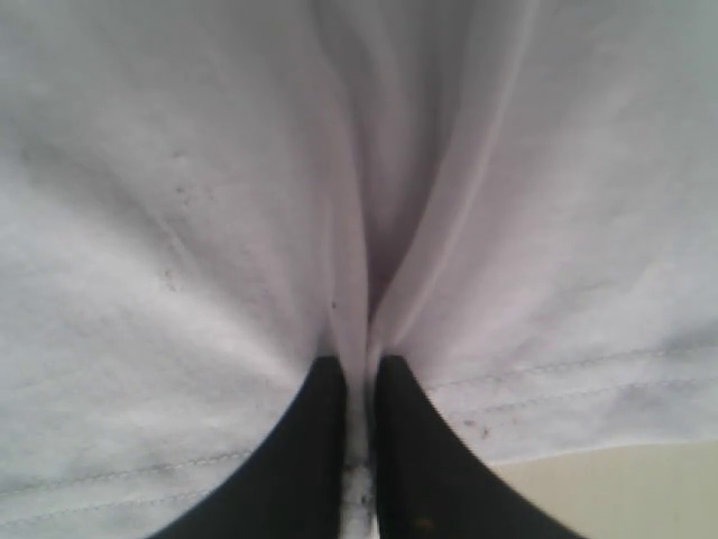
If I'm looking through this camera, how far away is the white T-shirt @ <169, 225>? roughly 4.5 inches
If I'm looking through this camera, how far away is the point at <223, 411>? roughly 4.9 inches
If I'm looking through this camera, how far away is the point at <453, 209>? roughly 4.5 inches
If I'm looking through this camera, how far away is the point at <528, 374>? roughly 5.0 inches
